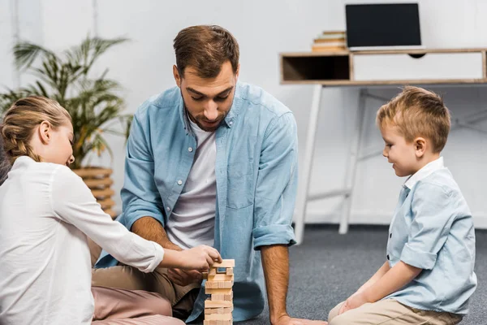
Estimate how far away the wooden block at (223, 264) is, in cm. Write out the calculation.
Opposite edges: (213, 263), (234, 263)
True span ≈ 6.3 cm
Span in pixels = 234 − 213 = 21 px
Focal length ≈ 1150 px
Distance from the camera = focal length × true span / span in pixels = 1150 × 6.3 / 21 = 345.0 cm
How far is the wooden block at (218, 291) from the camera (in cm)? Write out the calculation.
Opposite edges: (204, 291), (231, 291)
True span ≈ 7.9 cm
Span in pixels = 231 − 204 = 27 px
Distance from the camera = focal length × true span / span in pixels = 1150 × 7.9 / 27 = 336.5 cm
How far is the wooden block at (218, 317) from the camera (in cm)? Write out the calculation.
Opposite edges: (204, 317), (232, 317)
True span ≈ 8.2 cm
Span in pixels = 232 − 204 = 28 px
Distance from the camera = focal length × true span / span in pixels = 1150 × 8.2 / 28 = 336.8 cm
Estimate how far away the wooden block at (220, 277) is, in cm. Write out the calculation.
Opposite edges: (207, 276), (233, 277)
True span ≈ 7.7 cm
Span in pixels = √((233 − 207)² + (277 − 276)²) = 26 px
Distance from the camera = focal length × true span / span in pixels = 1150 × 7.7 / 26 = 340.6 cm
